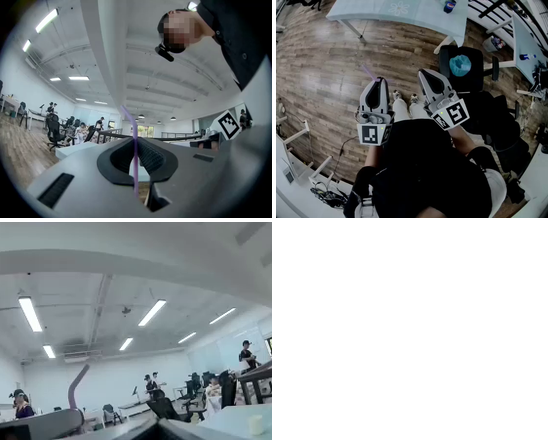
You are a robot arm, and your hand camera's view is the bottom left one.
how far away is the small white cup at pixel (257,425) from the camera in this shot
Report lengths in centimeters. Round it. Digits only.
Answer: 53
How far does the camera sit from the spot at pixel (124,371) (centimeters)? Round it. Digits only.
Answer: 630
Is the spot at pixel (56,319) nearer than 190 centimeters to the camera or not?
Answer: Nope
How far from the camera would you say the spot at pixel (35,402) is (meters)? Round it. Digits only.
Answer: 4.94
